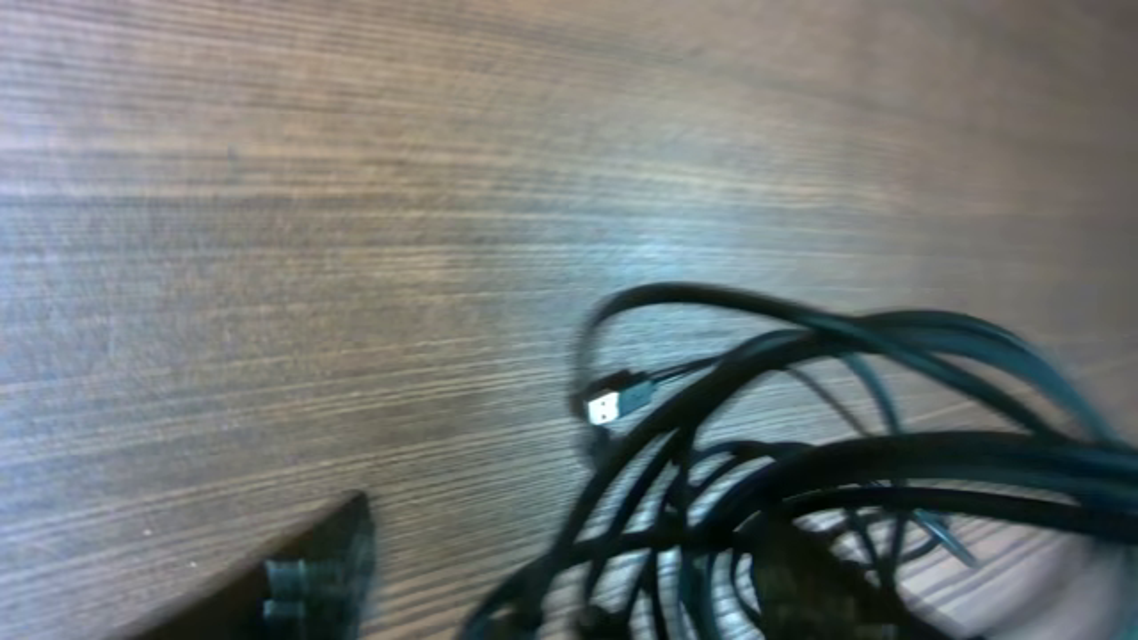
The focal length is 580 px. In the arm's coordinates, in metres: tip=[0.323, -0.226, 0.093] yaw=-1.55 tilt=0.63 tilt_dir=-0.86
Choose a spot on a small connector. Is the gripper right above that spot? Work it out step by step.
Small connector: at (623, 392)
Where the gripper would land: (407, 404)
Gap right in the image ≈ 0.085 m
Gap up in the image ≈ -0.003 m
Image right, in the arm's axes = (cos(yaw), sin(yaw)) = (cos(-1.55), sin(-1.55)) = (0.021, -1.000)
Image up, in the arm's axes = (-sin(yaw), cos(yaw)) = (1.000, 0.021)
Move = gap right × image right + gap up × image up = 0.085 × (0.021, -1.000) + (-0.003) × (1.000, 0.021) = (-0.001, -0.085) m
Goal = tip + move = (0.323, -0.226) + (-0.001, -0.085) = (0.322, -0.311) m
Length of the move = √((-0.001)² + (-0.085)²) = 0.085 m
Lined up (within 0.02 m)? 0.085 ≥ 0.02, so no
